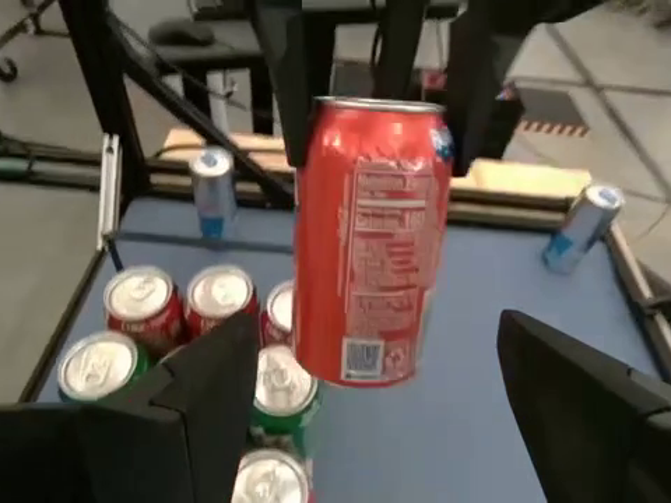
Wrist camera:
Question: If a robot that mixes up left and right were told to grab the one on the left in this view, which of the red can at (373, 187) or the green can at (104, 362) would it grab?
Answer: the red can

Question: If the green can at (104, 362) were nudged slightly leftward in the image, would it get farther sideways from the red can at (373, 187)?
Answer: yes

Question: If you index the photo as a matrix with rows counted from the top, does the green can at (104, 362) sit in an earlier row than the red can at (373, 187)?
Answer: no

